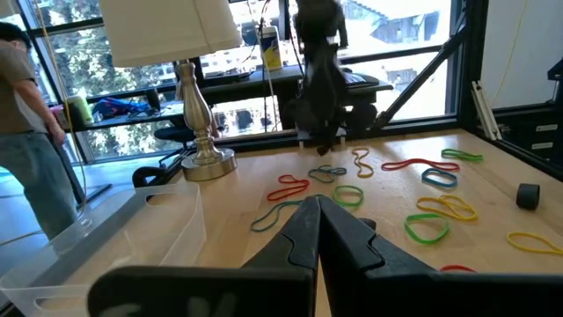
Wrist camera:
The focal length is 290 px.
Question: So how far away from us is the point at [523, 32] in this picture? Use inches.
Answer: About 97.3 in.

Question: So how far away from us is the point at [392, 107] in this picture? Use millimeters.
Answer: About 706 mm.

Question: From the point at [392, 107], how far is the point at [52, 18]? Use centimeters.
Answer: About 382.9 cm.

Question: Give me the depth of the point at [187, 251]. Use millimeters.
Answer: About 362 mm.

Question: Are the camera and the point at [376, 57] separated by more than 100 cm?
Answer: Yes.

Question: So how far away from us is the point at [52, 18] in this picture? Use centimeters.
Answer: About 299.8 cm.

